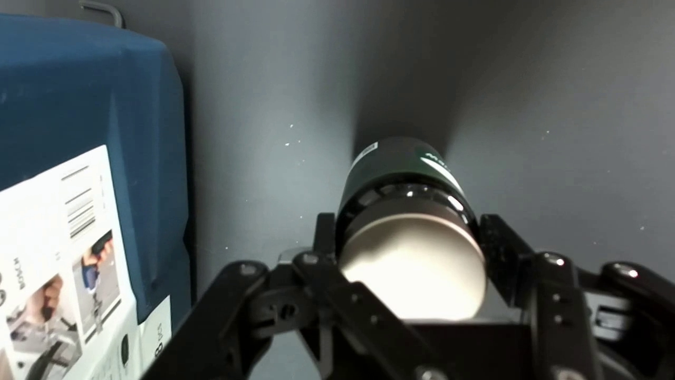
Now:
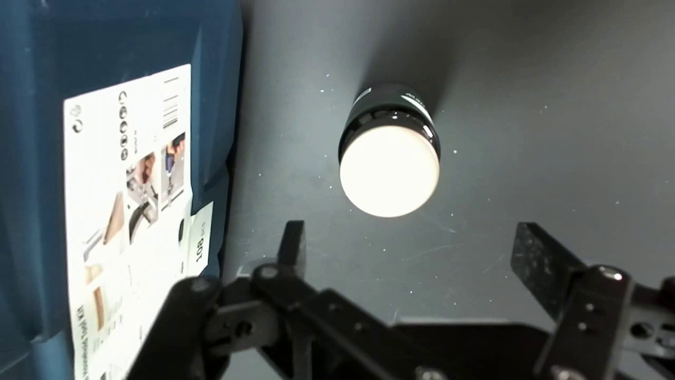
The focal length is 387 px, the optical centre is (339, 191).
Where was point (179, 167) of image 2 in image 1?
[107, 275]
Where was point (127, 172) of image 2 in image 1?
[10, 319]
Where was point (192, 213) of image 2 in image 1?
[139, 321]
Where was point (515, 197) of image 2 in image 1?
[525, 237]
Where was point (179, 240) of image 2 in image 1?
[124, 362]
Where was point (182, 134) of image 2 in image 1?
[107, 233]
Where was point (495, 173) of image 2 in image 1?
[500, 214]
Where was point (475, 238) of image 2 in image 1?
hidden
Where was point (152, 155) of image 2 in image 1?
[55, 279]
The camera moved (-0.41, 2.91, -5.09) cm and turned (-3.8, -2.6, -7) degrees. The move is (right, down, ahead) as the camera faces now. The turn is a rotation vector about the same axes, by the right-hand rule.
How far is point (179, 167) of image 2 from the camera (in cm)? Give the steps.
Same point in image 1: (107, 275)
Lens distortion: small
With the camera's turn undone = (107, 275) rotated by (3.8, 2.6, 7) degrees = (126, 220)
Disparity in x = 126 - 179 = -53 px
Pixels from centre = 126 - 339 = -213 px
Depth = (focal length * move right - pixels from centre * move ahead) / disparity = (387 * (-0.41) - (-213) * (-5.09)) / (-53) = (-158.67 - 1084.17) / (-53) = -1242.84 / (-53) = 23.4 cm
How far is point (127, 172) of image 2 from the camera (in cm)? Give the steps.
Same point in image 1: (10, 319)
Lens distortion: small
With the camera's turn undone = (10, 319) rotated by (3.8, 2.6, 7) degrees = (33, 250)
Disparity in x = 33 - 127 = -94 px
Pixels from centre = 33 - 339 = -306 px
Depth = (focal length * move right - pixels from centre * move ahead) / disparity = (387 * (-0.41) - (-306) * (-5.09)) / (-94) = (-158.67 - 1557.54) / (-94) = -1716.21 / (-94) = 18.3 cm
